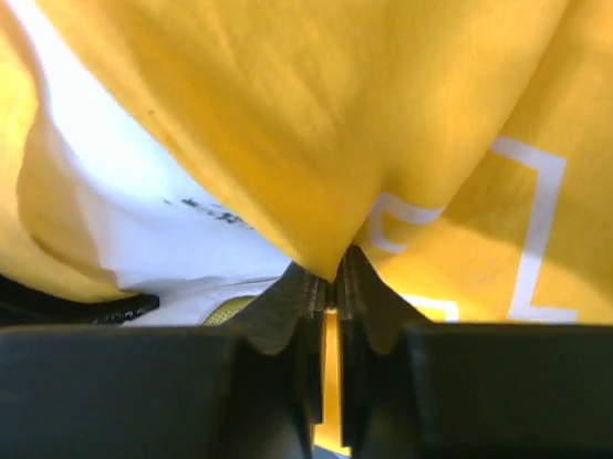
Could you work out how far sideways the hand has to go to line up with the pillow near (126, 195) in inches? Return JSON. Use signs: + is right.
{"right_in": -2.4}
Range to the pillow near (126, 195) in inches? Return JSON.
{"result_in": 5.2}
How big is the gap between the gripper tips and the pillowcase near (314, 95) in inches? Return JSON.
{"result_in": 2.3}
